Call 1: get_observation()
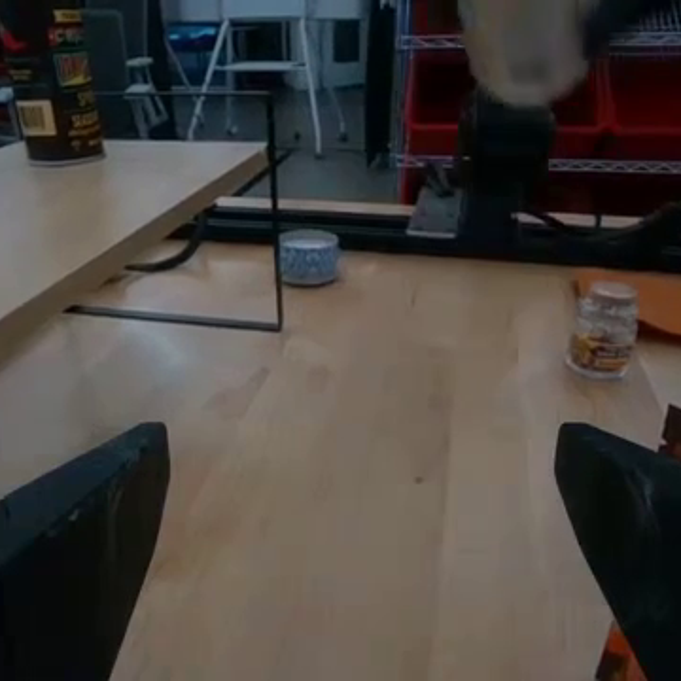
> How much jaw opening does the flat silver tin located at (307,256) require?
About 5.6 cm.
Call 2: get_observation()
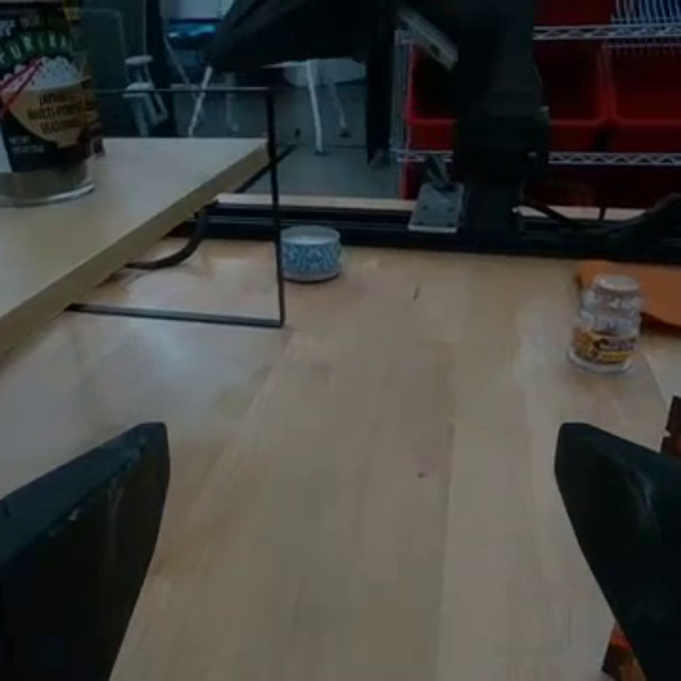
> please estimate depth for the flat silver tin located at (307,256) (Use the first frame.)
The flat silver tin located at (307,256) sits about 57.9 cm away.
